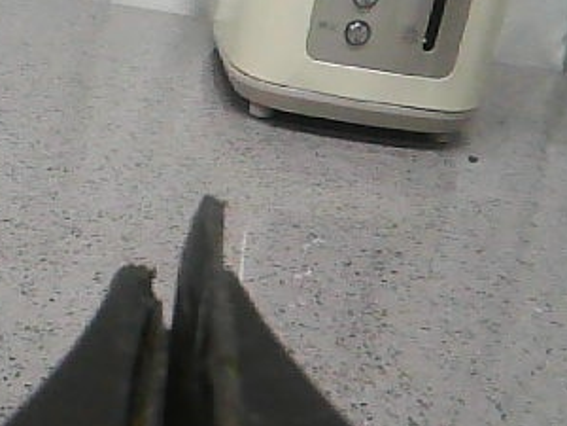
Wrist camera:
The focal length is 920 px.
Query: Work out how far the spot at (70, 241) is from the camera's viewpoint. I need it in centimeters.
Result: 35.4 cm
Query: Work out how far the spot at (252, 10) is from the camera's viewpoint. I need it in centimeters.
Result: 51.4 cm
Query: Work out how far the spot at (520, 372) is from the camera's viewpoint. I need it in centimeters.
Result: 33.6 cm
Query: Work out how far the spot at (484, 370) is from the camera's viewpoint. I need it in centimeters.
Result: 33.3 cm
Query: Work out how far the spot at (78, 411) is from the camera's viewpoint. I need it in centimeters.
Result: 8.4 cm
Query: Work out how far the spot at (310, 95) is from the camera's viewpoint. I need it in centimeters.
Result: 51.2 cm
